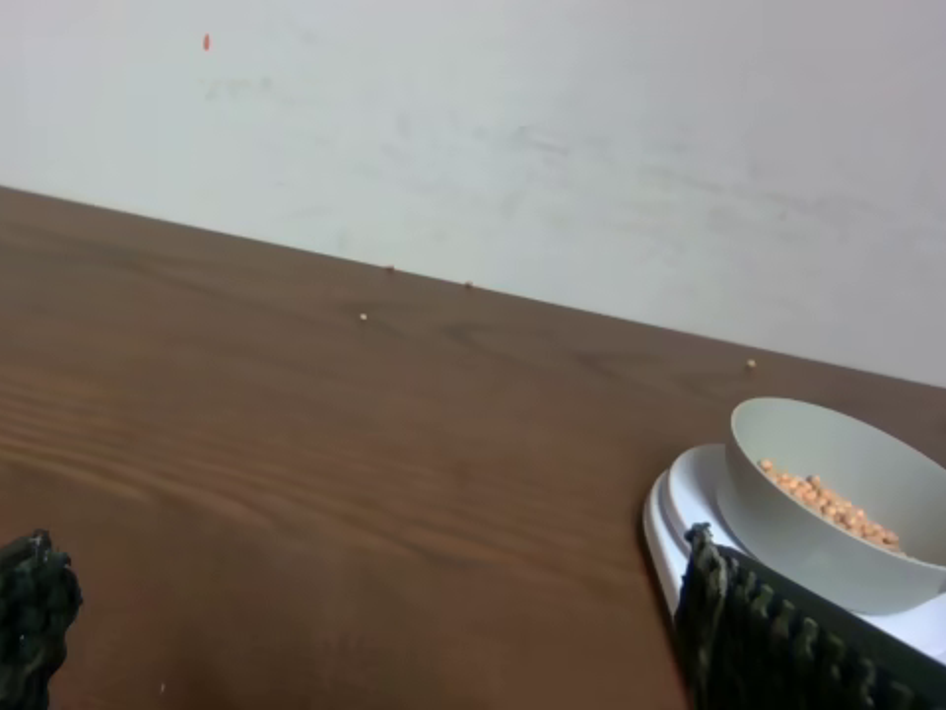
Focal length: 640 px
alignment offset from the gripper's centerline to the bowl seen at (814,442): 24.2 cm to the right; 12.8 cm down
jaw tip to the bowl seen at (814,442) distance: 35.7 cm
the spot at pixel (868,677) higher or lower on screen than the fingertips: lower
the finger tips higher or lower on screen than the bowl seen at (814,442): lower
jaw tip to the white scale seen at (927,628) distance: 33.3 cm
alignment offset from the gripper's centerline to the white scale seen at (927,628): 25.1 cm to the right; 17.0 cm down
